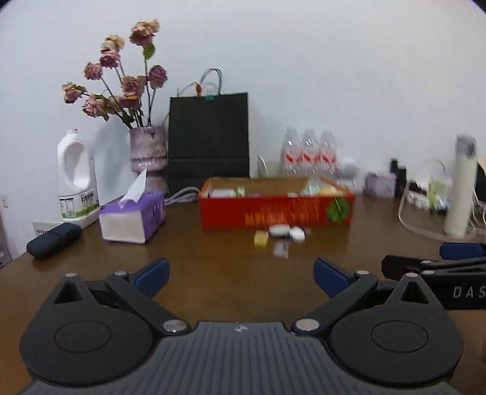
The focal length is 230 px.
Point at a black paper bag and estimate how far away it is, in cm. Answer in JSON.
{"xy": [210, 137], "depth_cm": 65.2}
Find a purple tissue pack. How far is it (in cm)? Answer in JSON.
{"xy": [134, 219], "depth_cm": 37.2}
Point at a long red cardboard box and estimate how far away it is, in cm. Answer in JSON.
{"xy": [276, 210], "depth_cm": 44.0}
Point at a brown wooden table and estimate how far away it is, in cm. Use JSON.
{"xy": [213, 273], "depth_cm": 30.3}
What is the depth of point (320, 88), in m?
0.692
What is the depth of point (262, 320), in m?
0.215
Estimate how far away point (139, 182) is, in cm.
43.4
